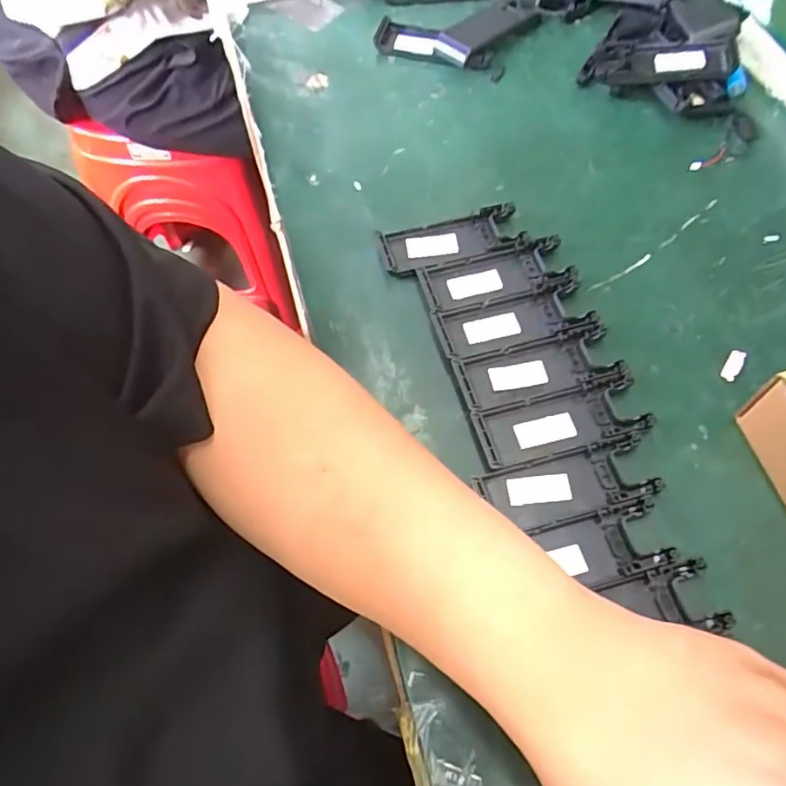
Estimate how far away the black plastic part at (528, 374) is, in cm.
36.8
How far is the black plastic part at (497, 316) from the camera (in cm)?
38.7
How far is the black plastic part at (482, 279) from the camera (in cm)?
40.1
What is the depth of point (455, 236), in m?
0.41
